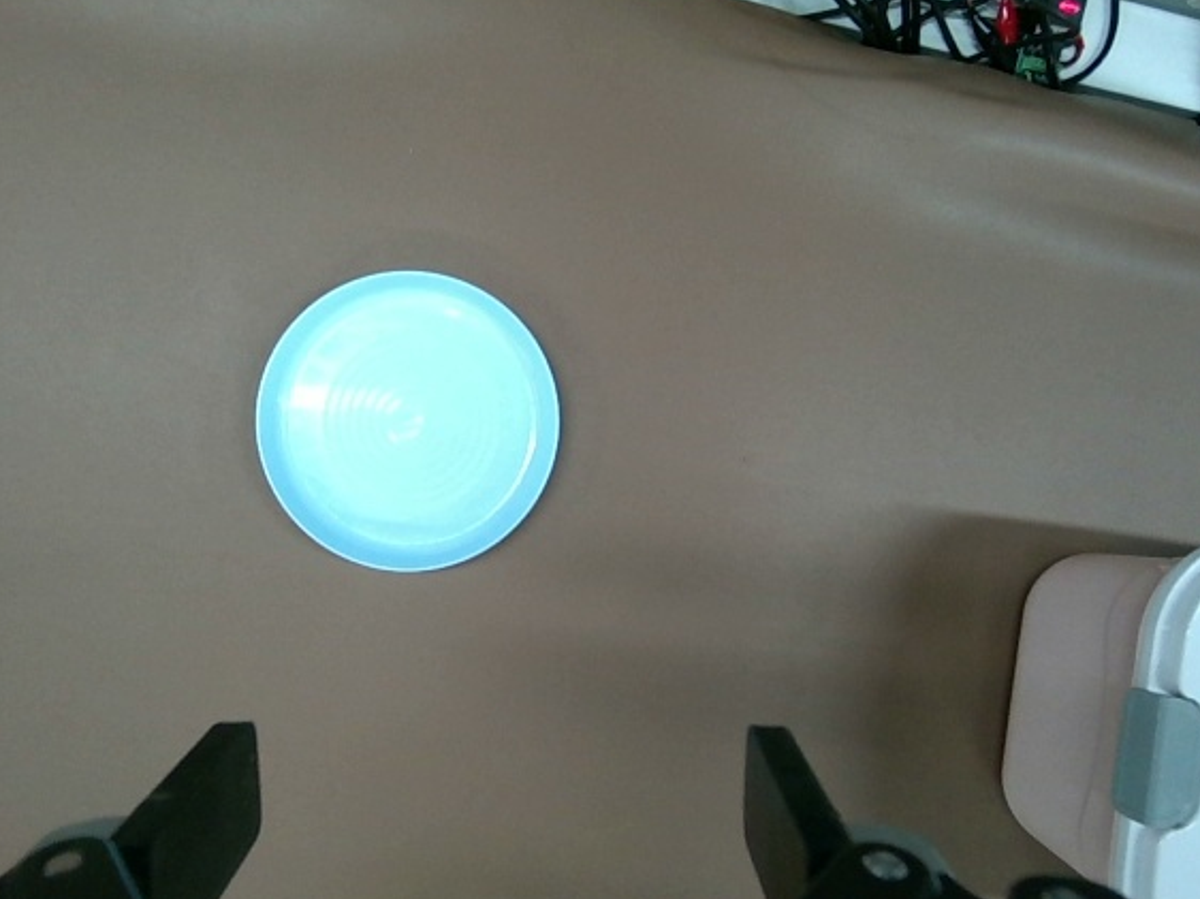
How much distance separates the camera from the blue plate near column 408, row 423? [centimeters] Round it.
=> 52 cm.
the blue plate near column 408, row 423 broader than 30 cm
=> No.
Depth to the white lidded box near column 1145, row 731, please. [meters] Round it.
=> 0.41 m.
